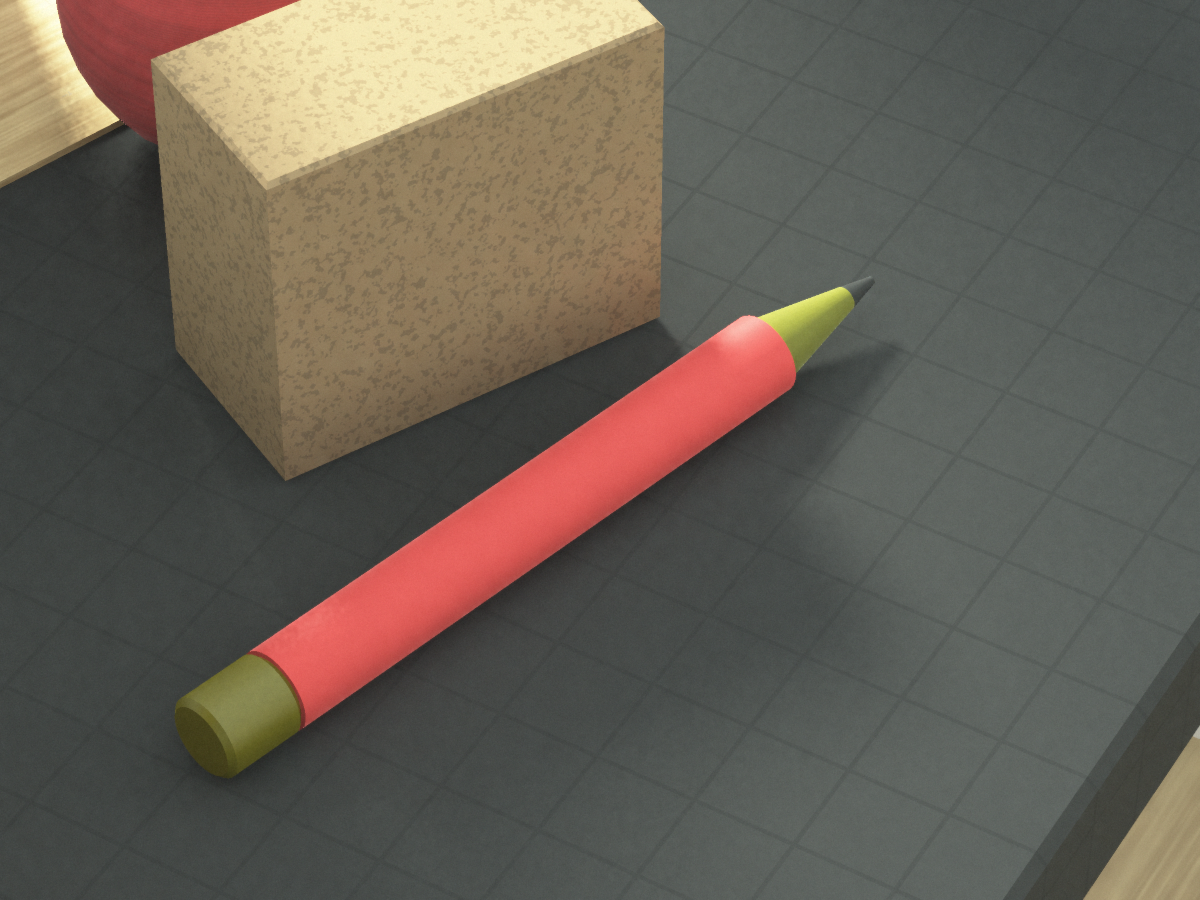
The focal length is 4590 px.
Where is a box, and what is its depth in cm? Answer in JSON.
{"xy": [405, 205], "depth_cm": 70.4}
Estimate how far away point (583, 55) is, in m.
0.71
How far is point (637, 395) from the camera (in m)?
0.72
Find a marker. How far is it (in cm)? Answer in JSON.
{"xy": [501, 534], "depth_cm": 70.4}
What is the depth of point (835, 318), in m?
0.74
